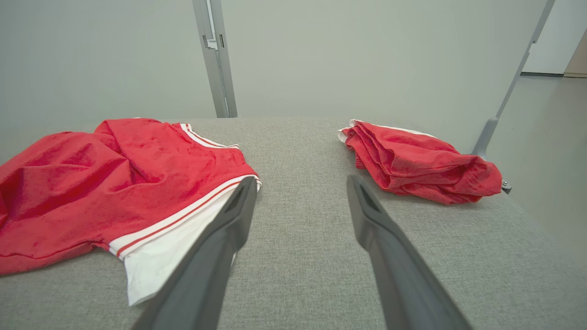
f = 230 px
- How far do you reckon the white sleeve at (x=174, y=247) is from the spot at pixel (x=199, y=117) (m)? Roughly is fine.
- 0.69 meters
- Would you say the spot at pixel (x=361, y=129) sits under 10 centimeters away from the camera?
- nope
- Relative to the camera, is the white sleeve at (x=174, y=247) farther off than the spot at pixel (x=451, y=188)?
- nope
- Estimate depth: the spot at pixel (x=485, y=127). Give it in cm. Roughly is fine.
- 85 centimeters
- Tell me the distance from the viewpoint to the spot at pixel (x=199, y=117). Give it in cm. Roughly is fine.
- 81 centimeters
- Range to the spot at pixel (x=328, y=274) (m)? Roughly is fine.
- 0.20 meters
